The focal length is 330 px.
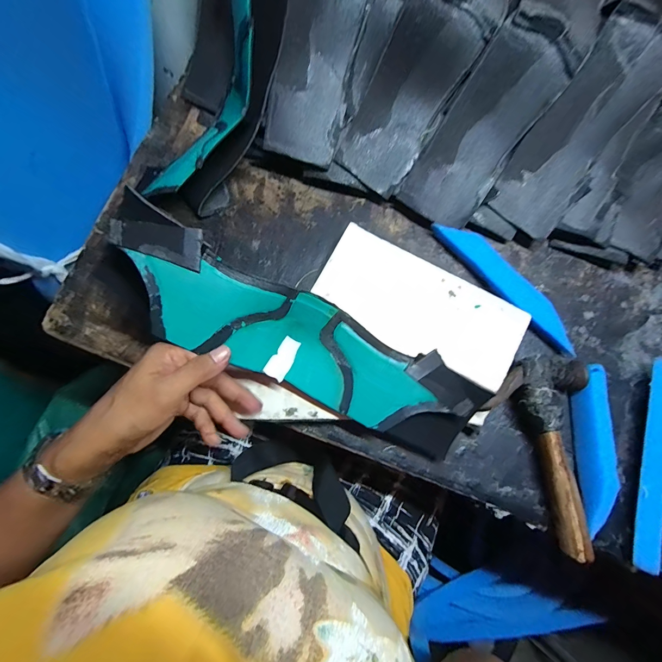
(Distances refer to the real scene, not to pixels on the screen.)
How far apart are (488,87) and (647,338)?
1.047 ft

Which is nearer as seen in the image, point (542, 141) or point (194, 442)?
point (542, 141)

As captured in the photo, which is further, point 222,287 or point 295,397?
point 295,397

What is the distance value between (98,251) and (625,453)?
1.998ft

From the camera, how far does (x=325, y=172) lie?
0.39 meters

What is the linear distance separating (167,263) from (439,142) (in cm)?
30.6

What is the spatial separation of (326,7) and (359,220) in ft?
0.68

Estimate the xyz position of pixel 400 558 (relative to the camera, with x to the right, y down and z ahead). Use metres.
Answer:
(0.087, 0.284, 0.411)

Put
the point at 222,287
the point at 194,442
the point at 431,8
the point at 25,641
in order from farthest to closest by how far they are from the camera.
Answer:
the point at 194,442
the point at 431,8
the point at 222,287
the point at 25,641

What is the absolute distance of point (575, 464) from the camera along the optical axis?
338 mm

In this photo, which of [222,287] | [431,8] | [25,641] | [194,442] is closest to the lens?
[25,641]

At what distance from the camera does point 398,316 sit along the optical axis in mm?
358

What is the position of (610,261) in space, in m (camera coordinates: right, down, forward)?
(0.315, -0.078, 0.372)

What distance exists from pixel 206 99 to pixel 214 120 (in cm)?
4.1

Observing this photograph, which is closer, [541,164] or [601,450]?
[601,450]

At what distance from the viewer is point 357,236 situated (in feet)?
1.21

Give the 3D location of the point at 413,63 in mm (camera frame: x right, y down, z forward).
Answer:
(84, -272, 335)

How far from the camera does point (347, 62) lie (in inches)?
14.17

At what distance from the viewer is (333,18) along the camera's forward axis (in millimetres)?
338

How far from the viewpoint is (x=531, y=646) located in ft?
3.09

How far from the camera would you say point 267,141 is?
37.2cm

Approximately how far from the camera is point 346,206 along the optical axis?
0.40 meters

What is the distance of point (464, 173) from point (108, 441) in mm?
413
